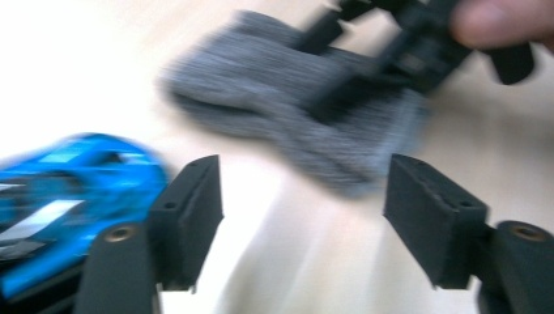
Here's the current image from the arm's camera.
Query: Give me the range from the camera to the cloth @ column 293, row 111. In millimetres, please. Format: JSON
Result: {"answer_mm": 160}
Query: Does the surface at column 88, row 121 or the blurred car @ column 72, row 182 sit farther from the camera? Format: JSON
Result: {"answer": "surface at column 88, row 121"}
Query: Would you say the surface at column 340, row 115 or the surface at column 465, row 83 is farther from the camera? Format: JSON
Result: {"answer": "surface at column 465, row 83"}
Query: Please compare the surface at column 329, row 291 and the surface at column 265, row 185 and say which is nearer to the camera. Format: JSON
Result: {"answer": "surface at column 329, row 291"}
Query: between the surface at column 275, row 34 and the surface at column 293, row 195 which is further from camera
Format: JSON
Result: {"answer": "surface at column 275, row 34"}
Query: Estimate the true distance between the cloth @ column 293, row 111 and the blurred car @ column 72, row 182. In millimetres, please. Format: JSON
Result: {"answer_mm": 114}
